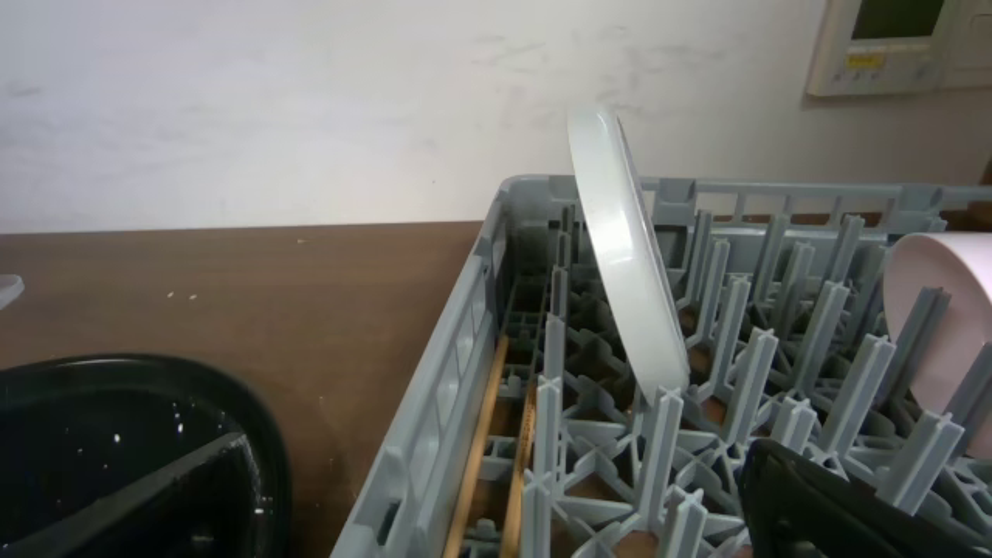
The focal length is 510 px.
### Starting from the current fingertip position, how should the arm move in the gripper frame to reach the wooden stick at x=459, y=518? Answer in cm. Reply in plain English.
The three-part move needed to put the fingertips on the wooden stick at x=459, y=518 is 1.6 centimetres to the left, 14.1 centimetres down and 10.5 centimetres forward.

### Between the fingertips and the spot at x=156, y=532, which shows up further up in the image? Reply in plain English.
In the image, the fingertips appear further up.

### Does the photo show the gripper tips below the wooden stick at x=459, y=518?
No.

